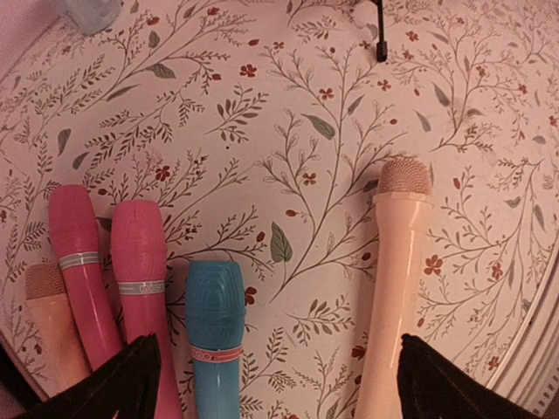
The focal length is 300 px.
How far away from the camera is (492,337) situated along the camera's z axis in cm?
21.6

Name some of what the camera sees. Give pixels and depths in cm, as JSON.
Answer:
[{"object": "beige microphone", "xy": [393, 280], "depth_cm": 20.1}]

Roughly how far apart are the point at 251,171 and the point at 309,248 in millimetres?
80

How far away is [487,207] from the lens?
0.243 m

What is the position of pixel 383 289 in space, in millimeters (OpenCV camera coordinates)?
(79, 62, 204)

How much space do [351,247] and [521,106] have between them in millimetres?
290

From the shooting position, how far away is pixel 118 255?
19.3cm

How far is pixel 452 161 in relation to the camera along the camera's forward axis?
0.826 ft

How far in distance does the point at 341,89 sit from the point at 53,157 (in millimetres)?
305

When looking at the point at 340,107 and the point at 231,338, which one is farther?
the point at 340,107

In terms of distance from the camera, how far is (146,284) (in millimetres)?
195

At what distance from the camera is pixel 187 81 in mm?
268

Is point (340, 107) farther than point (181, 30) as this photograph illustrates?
No

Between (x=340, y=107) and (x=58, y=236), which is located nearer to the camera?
(x=58, y=236)

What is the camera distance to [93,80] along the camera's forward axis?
0.272 meters

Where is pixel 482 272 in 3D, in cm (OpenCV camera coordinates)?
(19.4, 6.3, 23.0)

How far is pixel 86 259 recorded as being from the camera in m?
0.201

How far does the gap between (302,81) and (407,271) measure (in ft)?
0.633
